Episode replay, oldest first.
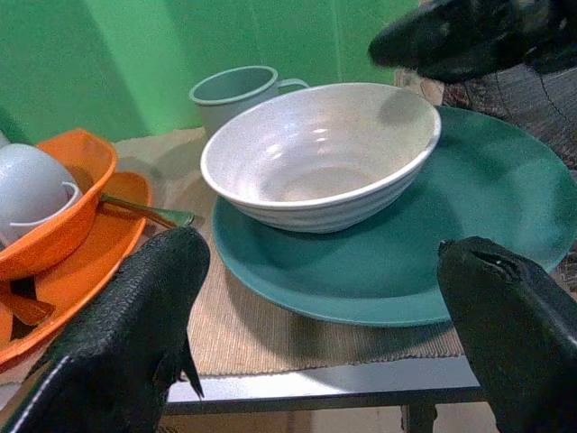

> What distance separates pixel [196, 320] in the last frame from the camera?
23.4 cm
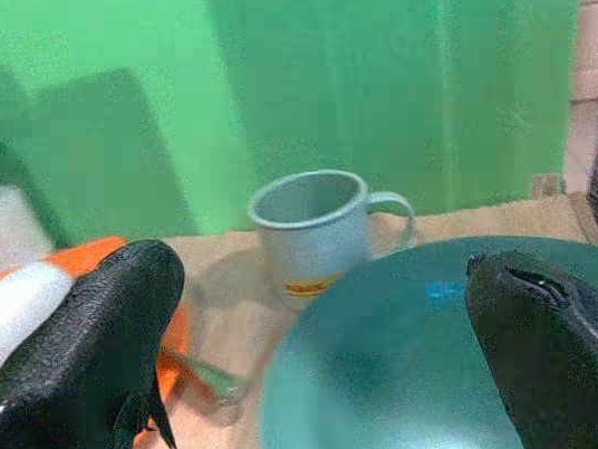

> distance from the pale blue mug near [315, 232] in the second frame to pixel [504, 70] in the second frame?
19.0 cm
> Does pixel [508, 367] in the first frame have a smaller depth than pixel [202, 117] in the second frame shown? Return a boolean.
True
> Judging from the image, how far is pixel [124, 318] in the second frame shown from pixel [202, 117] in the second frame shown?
35.1 cm
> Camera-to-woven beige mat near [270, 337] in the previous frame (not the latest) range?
21.5 cm
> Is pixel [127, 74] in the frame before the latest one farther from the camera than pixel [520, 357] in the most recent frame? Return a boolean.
True
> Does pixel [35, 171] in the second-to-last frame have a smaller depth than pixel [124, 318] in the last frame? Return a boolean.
False
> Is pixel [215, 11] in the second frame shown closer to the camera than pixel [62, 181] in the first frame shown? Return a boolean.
False
